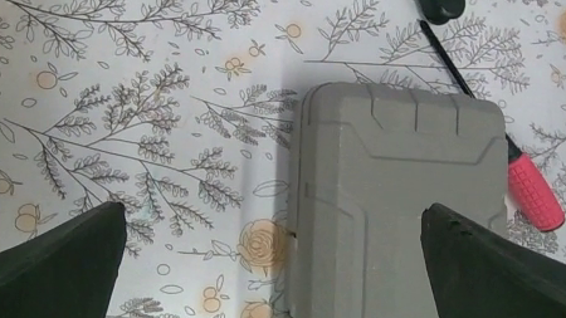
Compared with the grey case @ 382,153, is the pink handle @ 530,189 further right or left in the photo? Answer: right
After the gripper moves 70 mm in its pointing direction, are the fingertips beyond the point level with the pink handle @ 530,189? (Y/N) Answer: N
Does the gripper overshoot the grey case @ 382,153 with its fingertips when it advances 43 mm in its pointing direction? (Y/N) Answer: N
